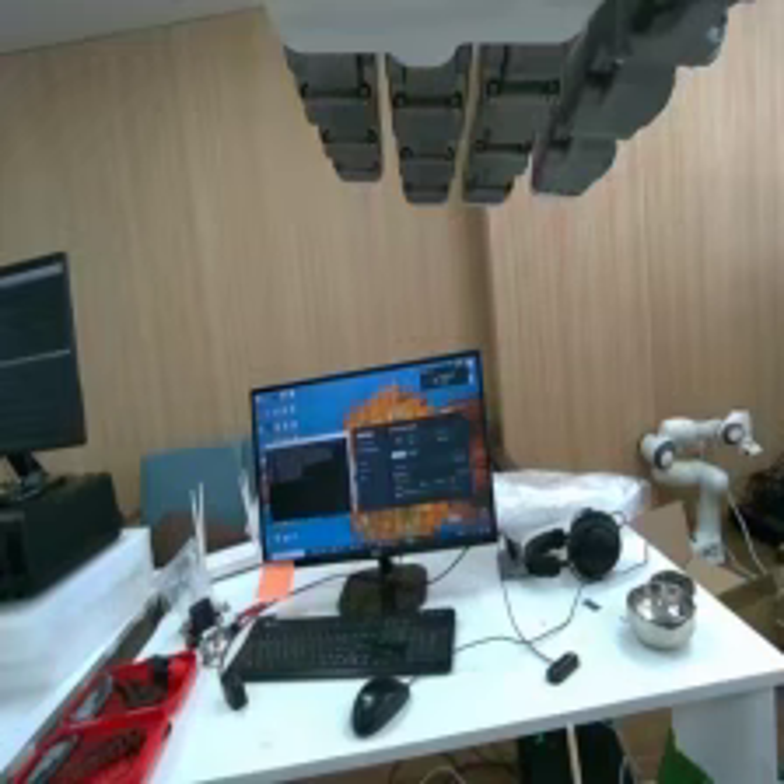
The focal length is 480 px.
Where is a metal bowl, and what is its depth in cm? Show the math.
Position in the image: (663, 628)
Edges: (628, 616), (694, 616)
Size in the image = 694 − 628 = 66 px
Actual size ≈ 10.6 cm
Distance from the camera = focal length × actual size ÷ size in the image = 480 × 10.6 ÷ 66 = 77.1 cm
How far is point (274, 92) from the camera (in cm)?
266.2
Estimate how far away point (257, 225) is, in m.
2.706
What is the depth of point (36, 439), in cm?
108.0
